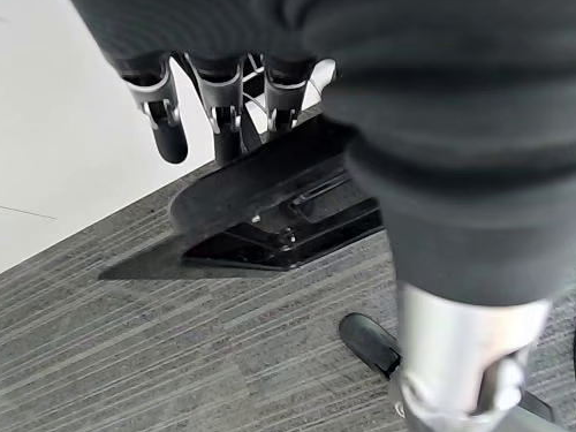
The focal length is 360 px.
Compare the depth of point (96, 1) and point (335, 376); which is closer to the camera? point (96, 1)
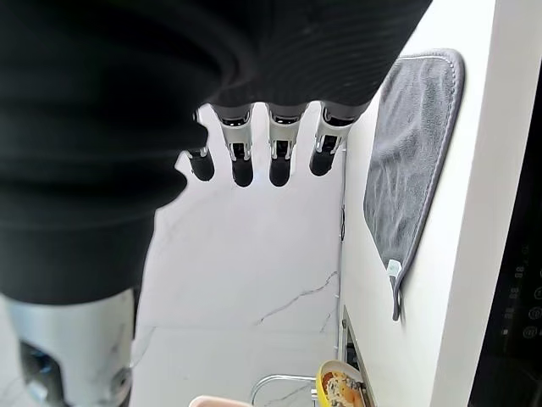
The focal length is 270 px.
Compare the depth of point (266, 261) and point (475, 223); which is closer to the camera? point (475, 223)
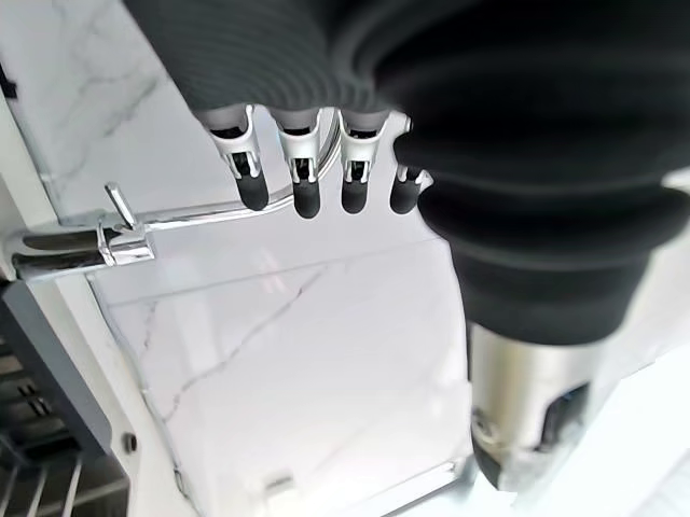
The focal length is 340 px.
Compare the depth of point (82, 321) and point (145, 373); which is closer to the camera? point (82, 321)
